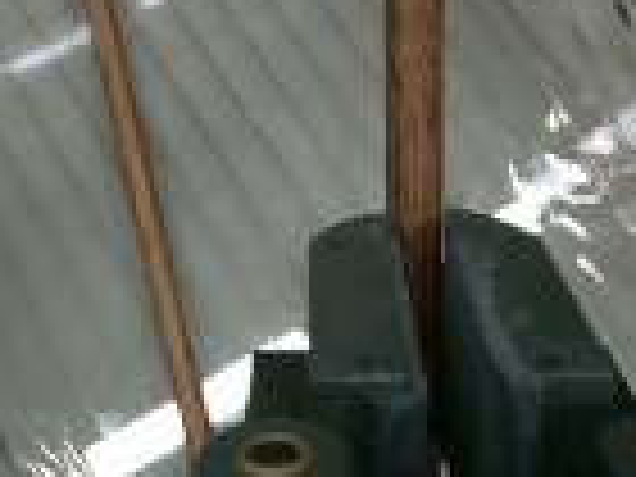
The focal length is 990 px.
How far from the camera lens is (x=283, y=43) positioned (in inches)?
9.31

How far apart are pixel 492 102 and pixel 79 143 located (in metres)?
0.096

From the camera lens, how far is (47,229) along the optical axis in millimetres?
221

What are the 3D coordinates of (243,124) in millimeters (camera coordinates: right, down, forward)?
(-17, -26, 229)

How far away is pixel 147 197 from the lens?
8.62 inches

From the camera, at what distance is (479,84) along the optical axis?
9.08 inches

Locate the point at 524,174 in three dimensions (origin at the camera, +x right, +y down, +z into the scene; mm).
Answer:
(47, -14, 223)

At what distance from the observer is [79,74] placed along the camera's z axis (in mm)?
235

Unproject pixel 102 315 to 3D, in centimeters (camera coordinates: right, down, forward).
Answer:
(-4.6, 1.7, 21.4)

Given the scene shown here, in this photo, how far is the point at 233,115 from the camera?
23.0 cm

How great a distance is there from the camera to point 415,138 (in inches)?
3.59

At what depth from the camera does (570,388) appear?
7.1 centimetres

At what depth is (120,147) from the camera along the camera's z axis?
0.736 ft

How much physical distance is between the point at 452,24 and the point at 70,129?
9.4 centimetres

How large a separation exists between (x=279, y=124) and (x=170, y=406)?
0.069 meters

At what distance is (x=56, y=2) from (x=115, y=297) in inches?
3.06
